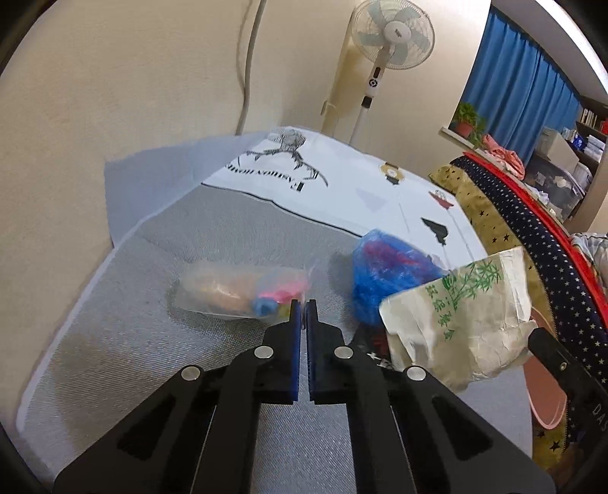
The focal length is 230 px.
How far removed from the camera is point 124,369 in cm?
10.2

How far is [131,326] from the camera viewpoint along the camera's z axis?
124mm

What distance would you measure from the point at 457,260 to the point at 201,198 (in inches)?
14.26

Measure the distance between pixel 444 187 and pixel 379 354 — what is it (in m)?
1.069

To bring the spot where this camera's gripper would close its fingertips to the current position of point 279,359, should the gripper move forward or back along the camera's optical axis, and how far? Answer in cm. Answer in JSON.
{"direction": "back", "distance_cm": 5.3}

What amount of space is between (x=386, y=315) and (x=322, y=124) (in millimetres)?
1435

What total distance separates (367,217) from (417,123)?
135.8 cm

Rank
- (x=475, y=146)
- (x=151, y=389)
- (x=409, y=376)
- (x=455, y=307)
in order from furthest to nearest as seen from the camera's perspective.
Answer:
1. (x=475, y=146)
2. (x=455, y=307)
3. (x=151, y=389)
4. (x=409, y=376)

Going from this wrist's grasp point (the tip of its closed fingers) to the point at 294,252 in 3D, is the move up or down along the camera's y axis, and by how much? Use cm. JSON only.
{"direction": "up", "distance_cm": 3.1}

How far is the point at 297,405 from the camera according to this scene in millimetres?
125

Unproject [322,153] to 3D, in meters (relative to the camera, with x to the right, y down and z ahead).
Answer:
(0.037, -0.190, 0.441)

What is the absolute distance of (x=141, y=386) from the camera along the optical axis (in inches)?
3.93

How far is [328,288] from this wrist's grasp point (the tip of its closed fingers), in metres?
0.077

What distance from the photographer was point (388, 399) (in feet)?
0.178

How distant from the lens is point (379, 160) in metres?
0.501

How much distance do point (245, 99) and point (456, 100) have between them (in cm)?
150.9

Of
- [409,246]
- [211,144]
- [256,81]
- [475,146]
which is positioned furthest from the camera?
[475,146]

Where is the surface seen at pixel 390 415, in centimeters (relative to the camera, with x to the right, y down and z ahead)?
(2.3, 4.5, 4.8)

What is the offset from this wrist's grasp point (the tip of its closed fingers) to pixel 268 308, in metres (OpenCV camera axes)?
(-0.022, 0.003, 0.011)

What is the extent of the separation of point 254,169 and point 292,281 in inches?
9.28

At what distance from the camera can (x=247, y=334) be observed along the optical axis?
0.152 m

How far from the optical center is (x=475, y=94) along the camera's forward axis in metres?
1.352

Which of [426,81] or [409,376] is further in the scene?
[426,81]

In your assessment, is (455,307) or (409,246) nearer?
(455,307)

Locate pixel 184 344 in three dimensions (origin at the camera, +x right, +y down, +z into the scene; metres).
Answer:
(-0.079, 0.064, 0.132)

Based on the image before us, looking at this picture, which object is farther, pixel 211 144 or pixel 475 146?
pixel 475 146

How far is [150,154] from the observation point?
0.544ft
